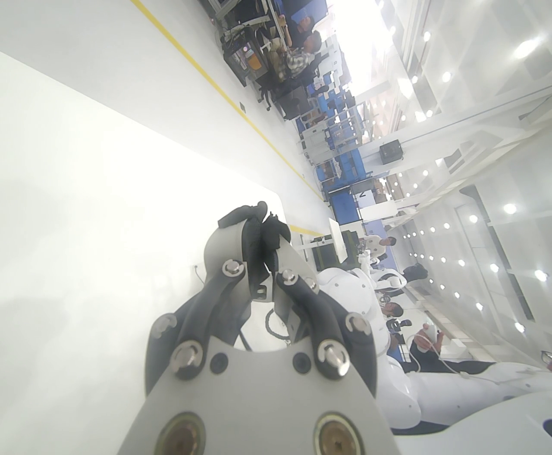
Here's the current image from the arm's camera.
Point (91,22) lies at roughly 108 centimetres from the camera.
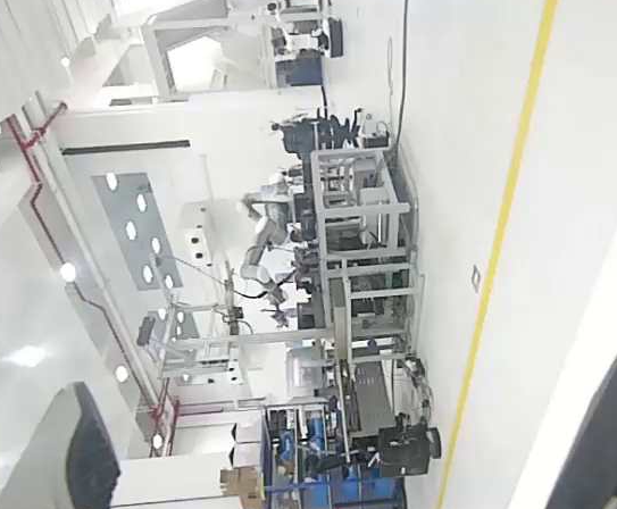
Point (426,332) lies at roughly 416 centimetres from the camera.
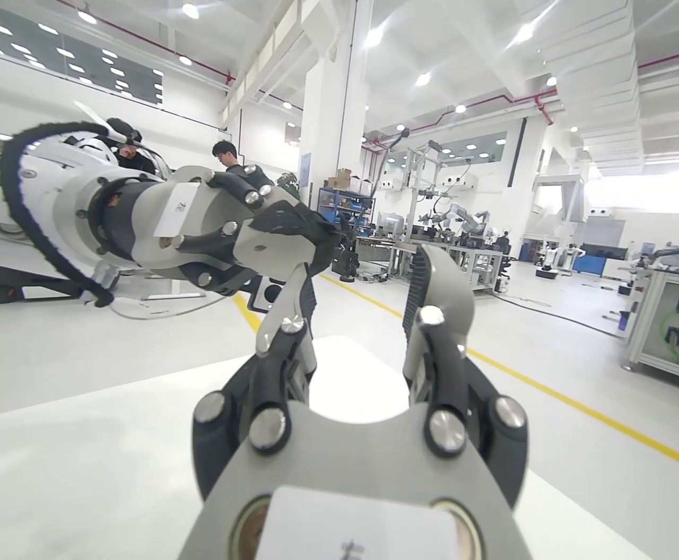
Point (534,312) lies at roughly 353 centimetres from the camera.
